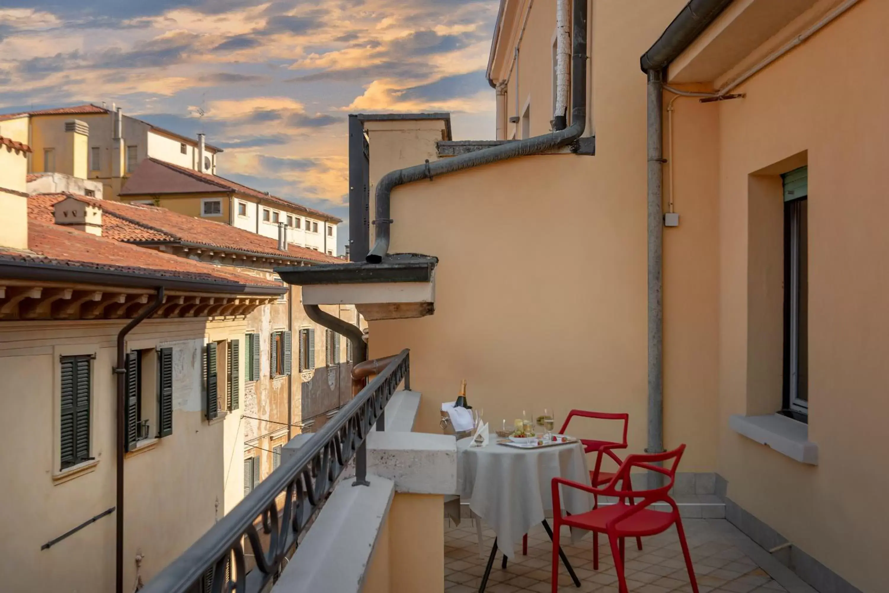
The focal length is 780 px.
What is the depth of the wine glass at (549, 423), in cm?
520.3
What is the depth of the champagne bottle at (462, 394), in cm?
571.1
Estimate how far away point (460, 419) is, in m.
5.355
